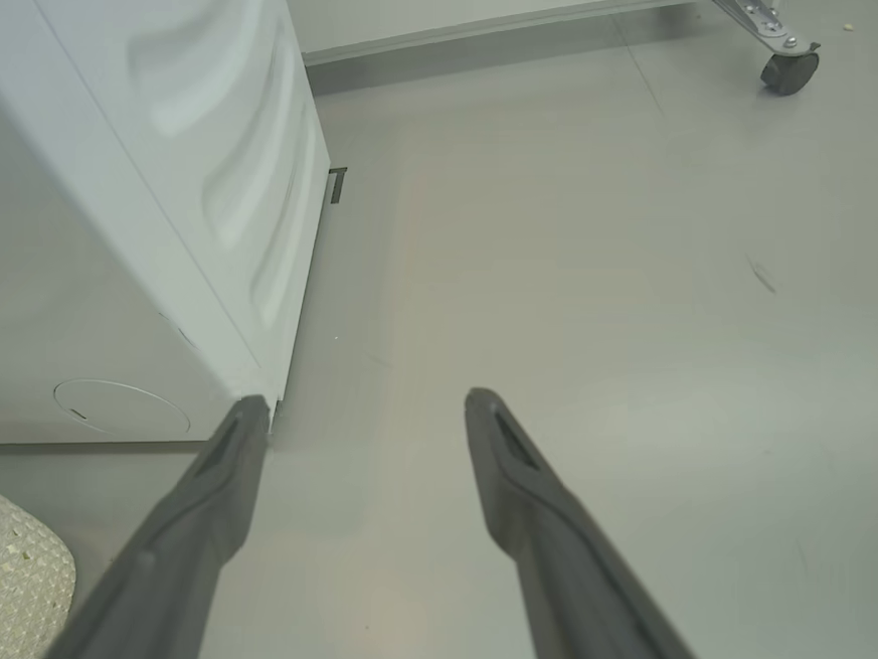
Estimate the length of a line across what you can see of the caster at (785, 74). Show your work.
Physical size ≈ 6.1 cm
Opposite edges: (761, 76), (813, 72)
Size in the image = sqrt((813 - 761)^2 + (76 - 72)^2) = 52 px
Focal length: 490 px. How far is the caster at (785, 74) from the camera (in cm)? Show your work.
Distance from the camera = focal length * physical size / size in the image = 490 * 6.1 / 52 = 57.5 cm
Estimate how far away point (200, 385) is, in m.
0.365
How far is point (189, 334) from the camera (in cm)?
32.2
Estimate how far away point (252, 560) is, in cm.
40.1
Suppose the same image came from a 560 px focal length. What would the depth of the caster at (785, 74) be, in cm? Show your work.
Distance from the camera = focal length * physical size / size in the image = 560 * 6.1 / 52 = 65.7 cm
